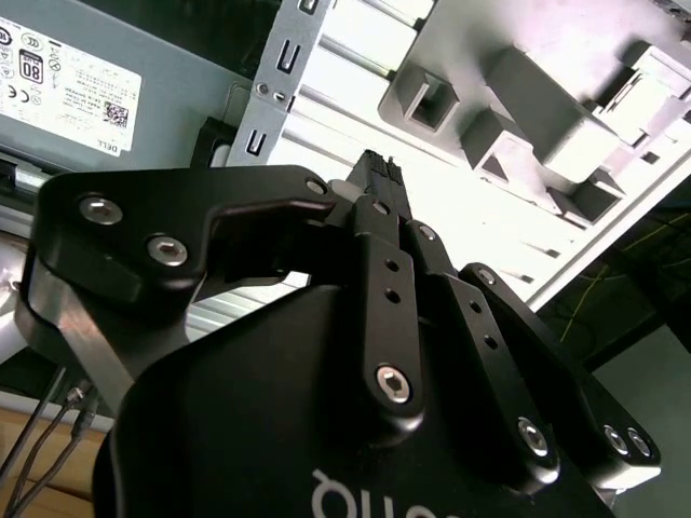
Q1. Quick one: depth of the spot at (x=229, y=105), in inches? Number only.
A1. 7.2

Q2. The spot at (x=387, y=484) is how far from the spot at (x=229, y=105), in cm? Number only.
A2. 16.5

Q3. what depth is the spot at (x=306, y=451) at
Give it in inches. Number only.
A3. 2.4

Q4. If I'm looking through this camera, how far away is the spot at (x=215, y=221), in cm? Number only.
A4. 9.1

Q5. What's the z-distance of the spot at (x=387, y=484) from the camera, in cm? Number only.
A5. 6.4

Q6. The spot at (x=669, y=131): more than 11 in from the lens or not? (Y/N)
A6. Y

